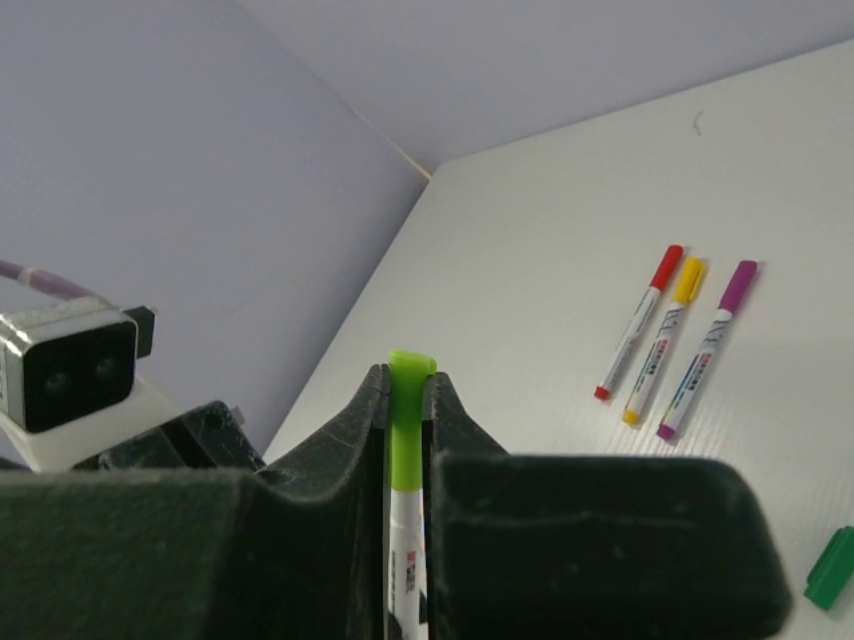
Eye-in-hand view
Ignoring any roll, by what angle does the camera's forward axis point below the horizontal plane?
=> 30°
